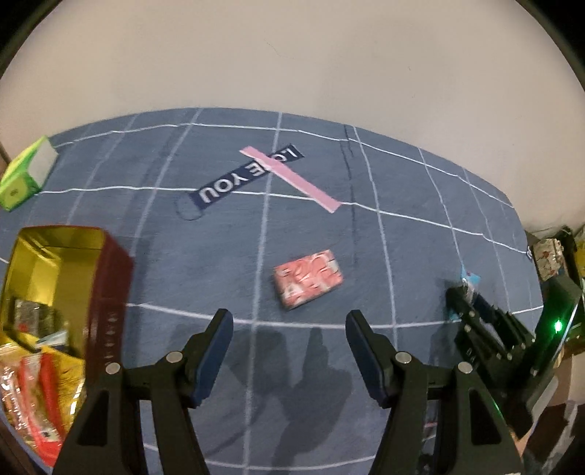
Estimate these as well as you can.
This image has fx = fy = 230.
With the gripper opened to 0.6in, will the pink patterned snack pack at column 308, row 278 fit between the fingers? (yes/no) no
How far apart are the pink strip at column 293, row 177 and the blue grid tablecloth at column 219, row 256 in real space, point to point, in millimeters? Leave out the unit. 118
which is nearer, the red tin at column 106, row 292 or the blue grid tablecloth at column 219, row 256 red tin
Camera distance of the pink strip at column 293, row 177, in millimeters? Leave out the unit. 239
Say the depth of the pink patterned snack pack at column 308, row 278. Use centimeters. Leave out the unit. 16.5
